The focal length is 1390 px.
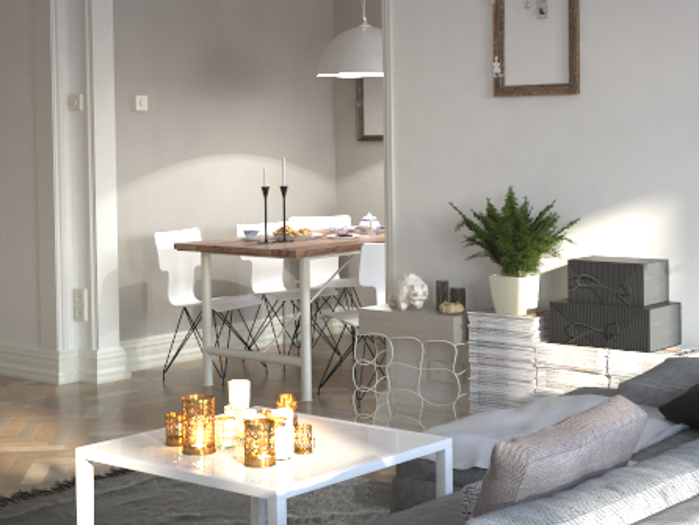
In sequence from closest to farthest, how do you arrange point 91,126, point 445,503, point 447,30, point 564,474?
point 564,474 → point 445,503 → point 447,30 → point 91,126

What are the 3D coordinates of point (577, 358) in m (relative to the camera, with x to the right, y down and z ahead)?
(0.85, 0.35, 5.20)

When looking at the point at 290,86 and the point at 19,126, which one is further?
the point at 290,86

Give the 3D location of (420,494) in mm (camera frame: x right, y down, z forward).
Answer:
(202, 655, 3984)

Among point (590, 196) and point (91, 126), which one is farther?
point (91, 126)

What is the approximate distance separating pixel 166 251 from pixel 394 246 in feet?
6.20

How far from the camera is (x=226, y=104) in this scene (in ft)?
27.1

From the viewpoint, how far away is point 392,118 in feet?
19.7

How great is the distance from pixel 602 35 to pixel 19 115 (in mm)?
3515

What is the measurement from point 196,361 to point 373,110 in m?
1.99

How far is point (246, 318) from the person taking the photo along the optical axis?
848 centimetres

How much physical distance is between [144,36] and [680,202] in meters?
3.66

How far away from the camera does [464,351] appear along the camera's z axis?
586 centimetres

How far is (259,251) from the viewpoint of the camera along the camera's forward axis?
6779 millimetres

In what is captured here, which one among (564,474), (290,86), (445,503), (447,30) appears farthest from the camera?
(290,86)

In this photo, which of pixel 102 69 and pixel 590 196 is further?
pixel 102 69

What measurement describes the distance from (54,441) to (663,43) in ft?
9.97

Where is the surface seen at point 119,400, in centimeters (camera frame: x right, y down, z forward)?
(-113, 68, 691)

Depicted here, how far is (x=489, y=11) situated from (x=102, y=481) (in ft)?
7.90

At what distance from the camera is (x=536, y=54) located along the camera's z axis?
5501 mm

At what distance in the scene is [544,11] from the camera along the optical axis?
5.46 metres

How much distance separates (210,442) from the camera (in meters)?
3.55

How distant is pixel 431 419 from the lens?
5.96 metres
